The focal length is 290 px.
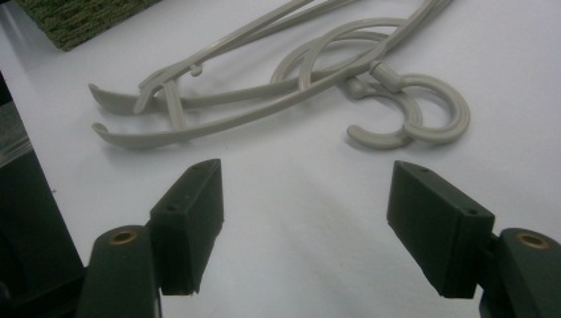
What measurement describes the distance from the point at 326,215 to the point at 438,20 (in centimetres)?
23.1

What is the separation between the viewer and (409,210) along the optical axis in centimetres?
8.9

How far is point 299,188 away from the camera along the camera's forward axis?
0.200 metres

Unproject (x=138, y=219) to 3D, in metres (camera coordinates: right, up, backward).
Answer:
(-0.101, -0.043, -0.204)

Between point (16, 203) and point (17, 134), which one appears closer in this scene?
point (16, 203)

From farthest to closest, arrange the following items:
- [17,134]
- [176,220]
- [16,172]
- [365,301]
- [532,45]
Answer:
[17,134] → [16,172] → [532,45] → [365,301] → [176,220]

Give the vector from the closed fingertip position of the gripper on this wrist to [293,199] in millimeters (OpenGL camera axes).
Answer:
(0, -21, -84)

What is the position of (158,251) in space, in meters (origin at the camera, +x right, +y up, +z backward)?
(-0.030, -0.022, -0.070)

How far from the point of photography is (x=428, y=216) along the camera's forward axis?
0.080 m

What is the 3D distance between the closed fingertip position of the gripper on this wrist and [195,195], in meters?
0.048

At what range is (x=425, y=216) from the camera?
0.081 metres

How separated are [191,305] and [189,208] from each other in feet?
0.411

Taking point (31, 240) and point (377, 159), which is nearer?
point (377, 159)

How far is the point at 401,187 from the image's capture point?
9.4 centimetres

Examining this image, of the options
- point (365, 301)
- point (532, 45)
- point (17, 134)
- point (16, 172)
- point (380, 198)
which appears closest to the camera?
point (365, 301)

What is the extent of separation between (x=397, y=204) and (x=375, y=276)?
0.283ft

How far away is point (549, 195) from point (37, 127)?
40.9 centimetres

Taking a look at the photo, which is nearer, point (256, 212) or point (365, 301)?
point (365, 301)

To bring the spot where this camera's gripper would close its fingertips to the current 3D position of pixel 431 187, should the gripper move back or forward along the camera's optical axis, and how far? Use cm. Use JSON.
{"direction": "back", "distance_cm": 3.2}

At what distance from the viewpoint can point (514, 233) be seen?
2.60 inches

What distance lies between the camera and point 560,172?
181 mm

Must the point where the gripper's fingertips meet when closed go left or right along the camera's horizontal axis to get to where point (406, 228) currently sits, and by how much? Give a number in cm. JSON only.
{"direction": "right", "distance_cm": 3.1}

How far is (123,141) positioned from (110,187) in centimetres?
3.9

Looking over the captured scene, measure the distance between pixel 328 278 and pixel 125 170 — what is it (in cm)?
17.5

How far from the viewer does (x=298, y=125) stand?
0.231 meters

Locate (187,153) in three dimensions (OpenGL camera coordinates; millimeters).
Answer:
(-74, 5, -230)

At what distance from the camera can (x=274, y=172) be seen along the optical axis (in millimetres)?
210
